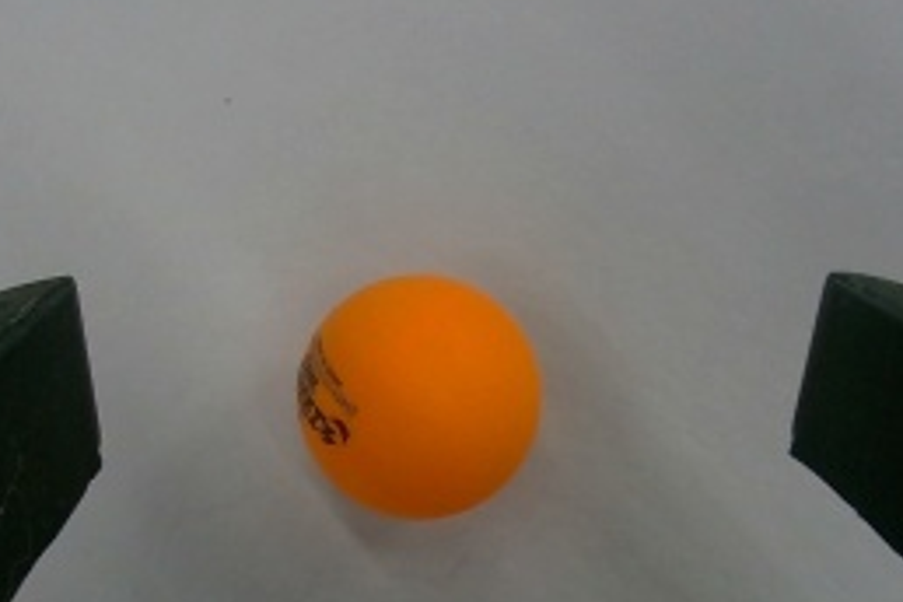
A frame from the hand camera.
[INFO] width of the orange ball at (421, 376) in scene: 4 centimeters
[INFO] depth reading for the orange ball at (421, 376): 11 centimeters
